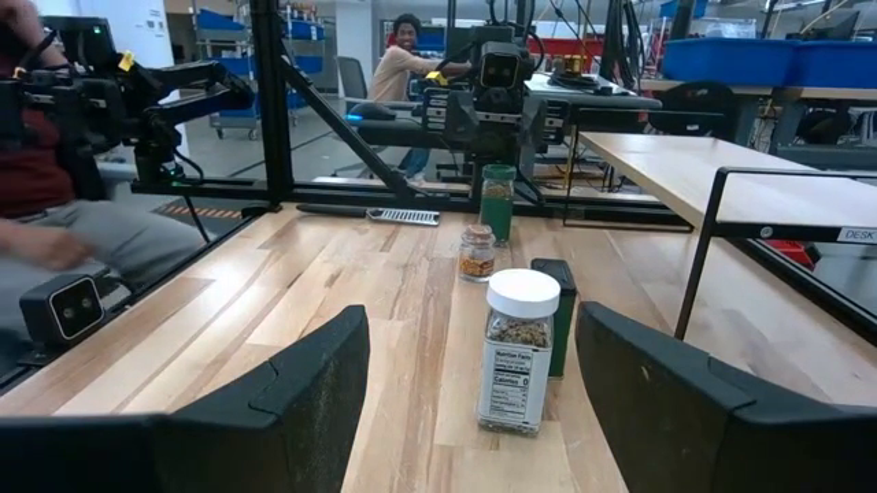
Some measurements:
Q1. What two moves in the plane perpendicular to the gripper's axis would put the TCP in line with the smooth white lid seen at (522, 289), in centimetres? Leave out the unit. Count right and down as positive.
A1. (+4.2, +6.4)

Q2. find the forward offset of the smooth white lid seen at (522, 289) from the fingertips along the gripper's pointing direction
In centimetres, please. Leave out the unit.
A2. 15.1

